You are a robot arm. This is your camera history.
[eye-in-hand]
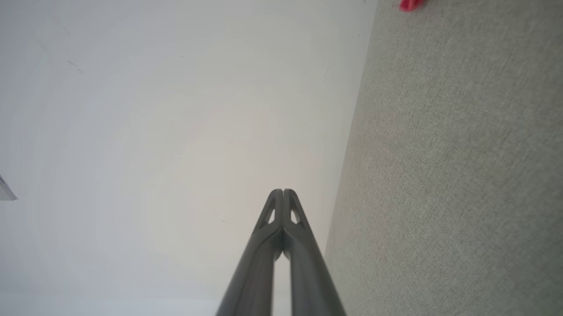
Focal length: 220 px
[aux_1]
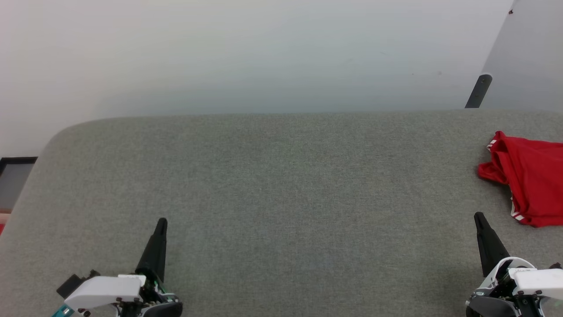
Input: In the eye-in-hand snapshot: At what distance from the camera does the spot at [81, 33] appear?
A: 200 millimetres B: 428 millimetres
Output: B
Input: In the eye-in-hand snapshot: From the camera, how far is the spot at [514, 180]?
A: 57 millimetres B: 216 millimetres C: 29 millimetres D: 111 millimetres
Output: D
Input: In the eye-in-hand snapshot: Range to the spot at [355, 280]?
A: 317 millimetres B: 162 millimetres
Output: A
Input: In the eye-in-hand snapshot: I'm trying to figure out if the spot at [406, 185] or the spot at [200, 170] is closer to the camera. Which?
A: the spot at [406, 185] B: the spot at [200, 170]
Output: A
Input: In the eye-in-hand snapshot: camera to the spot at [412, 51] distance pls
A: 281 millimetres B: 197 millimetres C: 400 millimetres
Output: B
